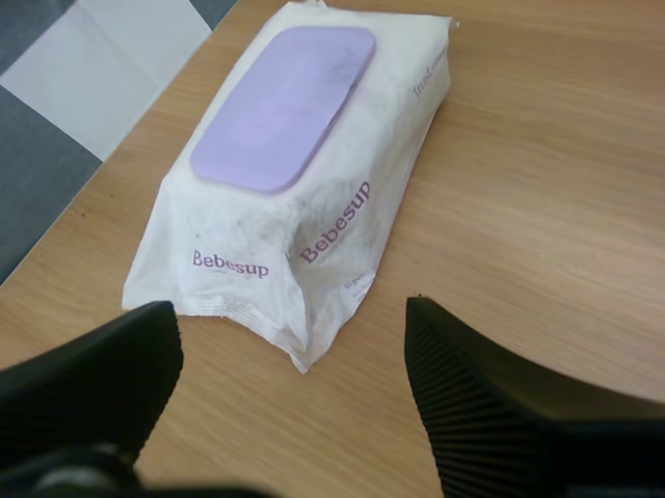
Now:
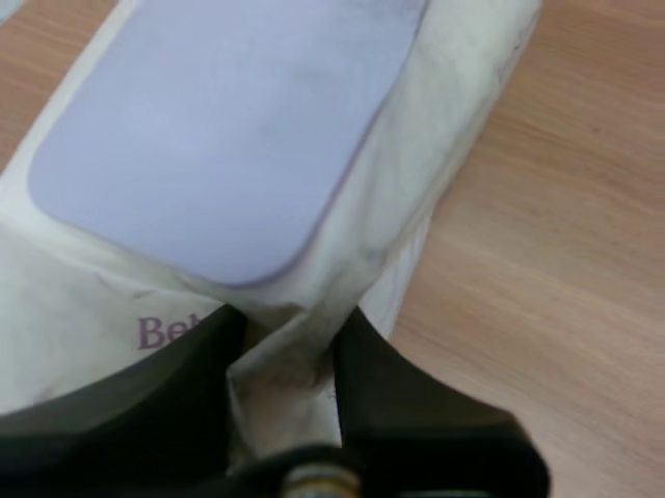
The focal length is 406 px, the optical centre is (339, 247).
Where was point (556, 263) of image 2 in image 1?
[494, 192]
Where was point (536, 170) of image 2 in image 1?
[484, 138]
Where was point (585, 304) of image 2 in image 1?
[511, 214]
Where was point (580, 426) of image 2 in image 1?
[503, 281]
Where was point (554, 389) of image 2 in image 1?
[488, 262]
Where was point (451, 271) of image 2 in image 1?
[426, 202]
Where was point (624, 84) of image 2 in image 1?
[551, 75]
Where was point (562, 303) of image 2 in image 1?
[496, 215]
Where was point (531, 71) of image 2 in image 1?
[485, 76]
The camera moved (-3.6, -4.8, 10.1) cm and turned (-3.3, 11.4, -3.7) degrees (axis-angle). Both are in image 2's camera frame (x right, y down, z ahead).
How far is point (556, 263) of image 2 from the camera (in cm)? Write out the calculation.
Match in image 1: (494, 192)
Lens distortion: small
Without the rotation = (494, 192) rotated by (3.3, -11.4, 3.7) degrees = (412, 179)
Shift in x = 412 − 556 = -144 px
Pixels from centre = 412 − 339 = 73 px
Depth = (focal length × move right − pixels from centre × move ahead) ÷ shift = (406 × (-3.6) − 73 × 10.1) ÷ (-144) = (-1461.6 − 737.3) ÷ (-144) = -2198.9 ÷ (-144) = 15.3 cm
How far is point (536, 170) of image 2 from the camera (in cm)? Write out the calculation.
Match in image 1: (484, 138)
Lens distortion: small
Without the rotation = (484, 138) rotated by (3.3, -11.4, 3.7) degrees = (407, 125)
Shift in x = 407 − 536 = -129 px
Pixels from centre = 407 − 339 = 68 px
Depth = (focal length × move right − pixels from centre × move ahead) ÷ shift = (406 × (-3.6) − 68 × 10.1) ÷ (-129) = (-1461.6 − 686.8) ÷ (-129) = -2148.4 ÷ (-129) = 16.7 cm
